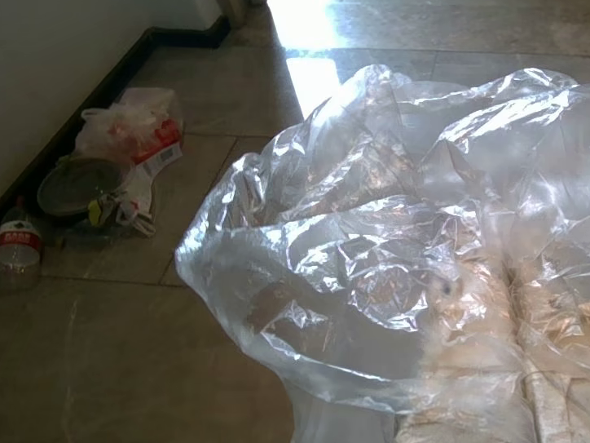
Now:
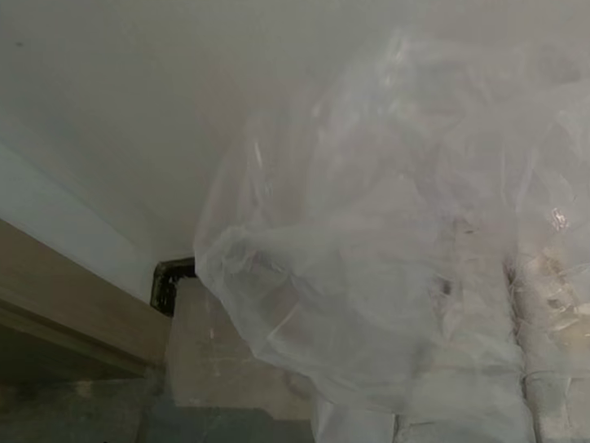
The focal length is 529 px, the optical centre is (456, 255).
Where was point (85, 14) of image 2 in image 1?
out of view
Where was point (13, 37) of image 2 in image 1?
out of view
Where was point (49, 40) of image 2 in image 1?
out of view
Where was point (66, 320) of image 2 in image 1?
out of view
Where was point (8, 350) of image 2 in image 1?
out of view
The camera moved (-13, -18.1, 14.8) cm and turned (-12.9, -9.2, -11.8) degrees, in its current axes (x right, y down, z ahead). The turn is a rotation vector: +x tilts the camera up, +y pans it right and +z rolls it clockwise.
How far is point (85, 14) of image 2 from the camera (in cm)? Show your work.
In image 1: out of view, so can't triangulate
Estimated depth ≈ 38.2 cm
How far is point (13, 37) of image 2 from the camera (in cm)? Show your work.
In image 1: out of view, so can't triangulate
Estimated depth ≈ 39.7 cm
